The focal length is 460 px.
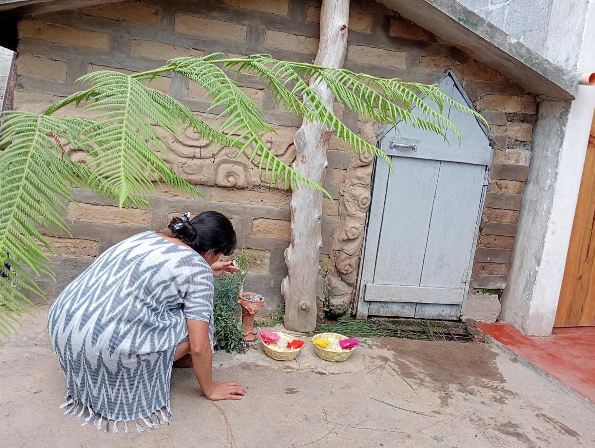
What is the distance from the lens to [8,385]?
240 centimetres

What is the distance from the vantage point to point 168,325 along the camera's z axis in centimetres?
217

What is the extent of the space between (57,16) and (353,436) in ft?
10.1

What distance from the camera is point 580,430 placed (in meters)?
2.55

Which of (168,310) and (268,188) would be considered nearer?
(168,310)

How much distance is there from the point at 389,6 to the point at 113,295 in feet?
8.99

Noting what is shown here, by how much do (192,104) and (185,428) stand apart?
6.74 feet

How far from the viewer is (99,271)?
2.10 m

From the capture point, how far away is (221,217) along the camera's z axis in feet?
7.43

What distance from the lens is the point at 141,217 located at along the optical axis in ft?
10.7

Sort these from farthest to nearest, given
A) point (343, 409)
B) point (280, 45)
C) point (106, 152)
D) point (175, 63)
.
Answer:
point (280, 45) → point (343, 409) → point (175, 63) → point (106, 152)

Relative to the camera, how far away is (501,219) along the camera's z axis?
12.7 ft

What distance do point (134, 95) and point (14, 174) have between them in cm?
27

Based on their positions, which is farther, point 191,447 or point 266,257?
point 266,257

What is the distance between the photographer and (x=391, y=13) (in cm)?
339

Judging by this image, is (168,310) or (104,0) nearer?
(168,310)

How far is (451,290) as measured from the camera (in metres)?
3.86

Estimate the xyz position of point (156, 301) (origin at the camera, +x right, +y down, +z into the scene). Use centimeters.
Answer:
(-63, 35, 210)

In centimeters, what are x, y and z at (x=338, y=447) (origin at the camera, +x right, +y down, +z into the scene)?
(20, 106, 220)

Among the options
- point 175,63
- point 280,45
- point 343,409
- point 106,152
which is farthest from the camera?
point 280,45

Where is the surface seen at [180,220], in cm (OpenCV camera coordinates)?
(-56, -2, 222)

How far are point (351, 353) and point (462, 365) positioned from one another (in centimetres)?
79

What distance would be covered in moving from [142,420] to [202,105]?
6.57ft
